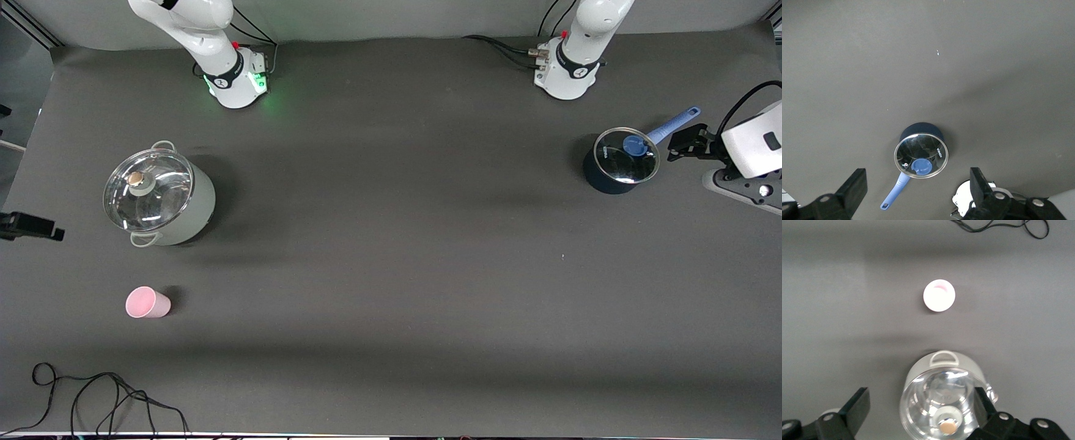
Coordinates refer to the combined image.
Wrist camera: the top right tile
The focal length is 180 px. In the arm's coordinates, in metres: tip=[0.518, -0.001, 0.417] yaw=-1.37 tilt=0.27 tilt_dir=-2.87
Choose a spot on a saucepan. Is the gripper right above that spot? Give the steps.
Saucepan: pixel (921, 155)
Spot straight below the gripper: (923, 84)
Offset right in the picture ≈ -0.011 m
Offset up in the picture ≈ -0.202 m
Picture right, in the arm's axes = (cos(yaw), sin(yaw)) = (cos(-1.37), sin(-1.37)) = (0.199, -0.980)
Picture up, in the arm's axes = (-sin(yaw), cos(yaw)) = (0.980, 0.199)
Move = offset right · picture right + offset up · picture up = -0.011 · (0.199, -0.980) + (-0.202) · (0.980, 0.199) = (-0.200, -0.029) m
Goal = tip + move = (0.518, -0.001) + (-0.200, -0.029) = (0.318, -0.030) m
Distance to move = √((-0.200)² + (-0.029)²) = 0.202 m
Lined up (within 0.02 m)? 0.202 ≥ 0.02, so no
